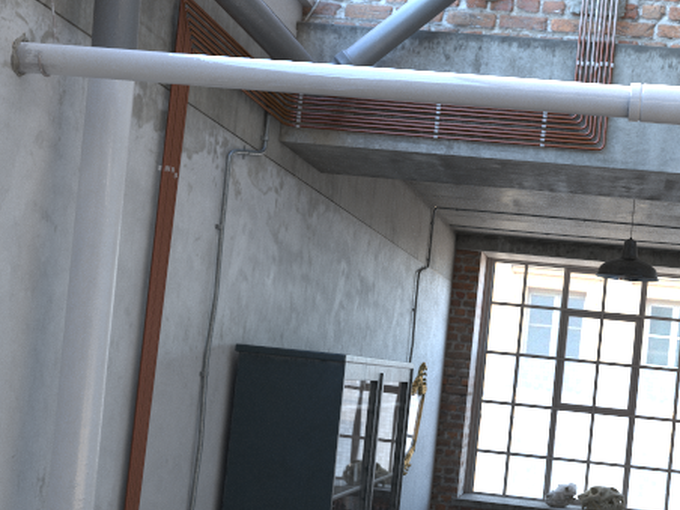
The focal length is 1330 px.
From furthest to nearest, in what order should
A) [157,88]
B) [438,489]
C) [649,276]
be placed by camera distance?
1. [438,489]
2. [649,276]
3. [157,88]

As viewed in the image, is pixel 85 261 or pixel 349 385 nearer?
pixel 85 261

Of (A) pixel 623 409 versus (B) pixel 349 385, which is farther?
(A) pixel 623 409

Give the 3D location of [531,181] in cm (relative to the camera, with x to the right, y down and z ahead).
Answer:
(113, -43, 780)

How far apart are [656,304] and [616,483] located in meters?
2.21

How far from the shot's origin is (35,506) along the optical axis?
4.65 metres

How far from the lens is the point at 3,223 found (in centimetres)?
426

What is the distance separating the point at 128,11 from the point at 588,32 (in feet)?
10.9

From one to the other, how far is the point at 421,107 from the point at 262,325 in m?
1.47

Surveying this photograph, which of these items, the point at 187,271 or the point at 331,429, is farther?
the point at 331,429

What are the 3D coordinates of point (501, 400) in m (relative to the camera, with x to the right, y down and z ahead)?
(1.96, 1.77, 16.03)

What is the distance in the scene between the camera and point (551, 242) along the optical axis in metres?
15.2

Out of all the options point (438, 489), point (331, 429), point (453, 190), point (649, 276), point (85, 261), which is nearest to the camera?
point (85, 261)

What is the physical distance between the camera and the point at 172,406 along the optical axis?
19.6 feet

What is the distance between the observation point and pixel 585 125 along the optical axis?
703cm

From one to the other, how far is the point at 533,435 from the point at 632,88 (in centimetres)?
1244

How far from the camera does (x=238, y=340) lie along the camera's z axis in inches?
273

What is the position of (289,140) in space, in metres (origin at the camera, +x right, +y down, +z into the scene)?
(-0.27, -0.62, 7.37)

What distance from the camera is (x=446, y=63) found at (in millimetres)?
7244

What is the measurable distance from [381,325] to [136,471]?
5.72m

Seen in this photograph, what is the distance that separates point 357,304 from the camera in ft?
32.7

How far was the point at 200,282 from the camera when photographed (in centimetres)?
624

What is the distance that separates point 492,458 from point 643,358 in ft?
7.14
